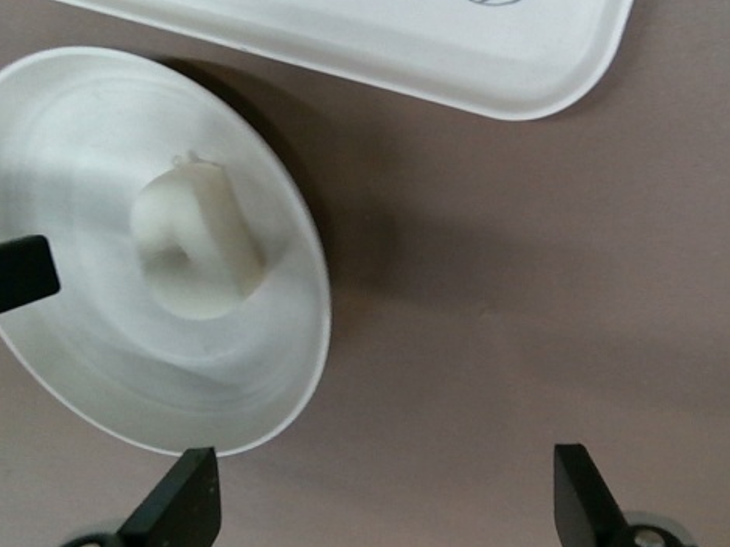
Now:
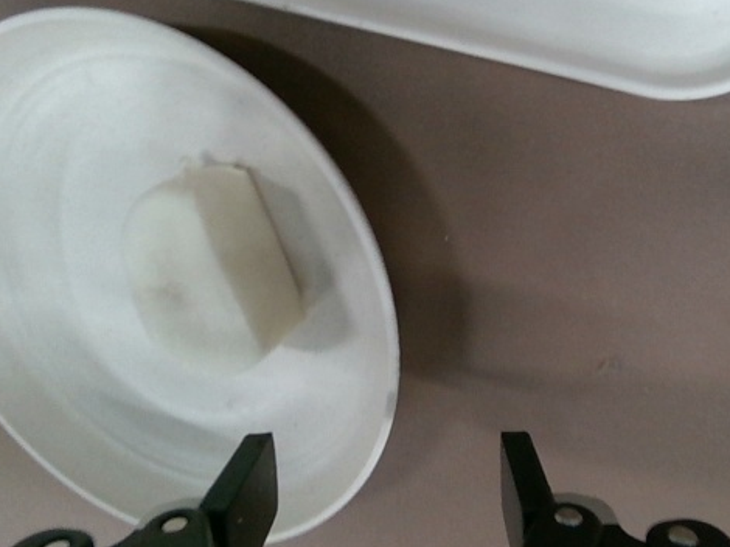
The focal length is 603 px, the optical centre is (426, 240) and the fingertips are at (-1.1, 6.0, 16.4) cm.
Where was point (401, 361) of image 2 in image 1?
[332, 311]
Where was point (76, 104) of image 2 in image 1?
[86, 115]
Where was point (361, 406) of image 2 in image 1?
[305, 345]
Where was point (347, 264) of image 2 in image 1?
[294, 237]
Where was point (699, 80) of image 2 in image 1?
[532, 106]
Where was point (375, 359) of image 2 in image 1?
[314, 310]
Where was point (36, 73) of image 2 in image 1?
[54, 91]
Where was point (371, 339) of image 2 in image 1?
[312, 294]
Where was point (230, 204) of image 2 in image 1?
[214, 191]
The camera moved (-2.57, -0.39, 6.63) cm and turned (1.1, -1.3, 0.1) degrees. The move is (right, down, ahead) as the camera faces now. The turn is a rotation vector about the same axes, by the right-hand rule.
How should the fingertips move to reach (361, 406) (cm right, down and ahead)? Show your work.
In image 1: (305, 345)
Lens distortion: small
Without the rotation = (305, 345) rotated by (-1.1, 1.3, -0.1) degrees = (319, 357)
Parallax in y = 357 - 406 = -49 px
Pixels from centre = 357 - 240 = 117 px
Depth = (focal length · move down - pixels from centre · move ahead) / parallax = (603 · (-0.39) - 117 · 6.63) / (-49) = (-235.17 - 775.71) / (-49) = -1010.88 / (-49) = 20.6 cm
Right of the camera = (x - centre x) · depth / focal length = (361 - 426) · 20.6 / 603 = -2.2 cm
Down from the camera = (y - centre y) · depth / focal length = (406 - 240) · 20.6 / 603 = 5.7 cm
Offset = (right, down, depth) - fingertips = (-2.2, 5.7, 20.6) - (-1.1, 6.0, 16.4) = (-1.1, -0.3, 4.2) cm
Between the fingers? no
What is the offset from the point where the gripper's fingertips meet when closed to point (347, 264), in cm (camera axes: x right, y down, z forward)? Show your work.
In image 1: (294, 237)
Lens distortion: small
Without the rotation = (294, 237) rotated by (-1.1, 1.3, -0.1) degrees = (308, 249)
Parallax in x = 308 - 347 = -39 px
Pixels from centre = 308 - 426 = -118 px
Depth = (focal length · move right - pixels from centre · move ahead) / parallax = (603 · (-2.57) - (-118) · 6.63) / (-39) = (-1549.71 - (-782.34)) / (-39) = -767.37 / (-39) = 19.7 cm
Right of the camera = (x - centre x) · depth / focal length = (347 - 426) · 19.7 / 603 = -2.6 cm
Down from the camera = (y - centre y) · depth / focal length = (264 - 240) · 19.7 / 603 = 0.8 cm
Offset = (right, down, depth) - fingertips = (-2.6, 0.8, 19.7) - (-1.1, 6.0, 16.4) = (-1.5, -5.2, 3.3) cm
Between the fingers? no
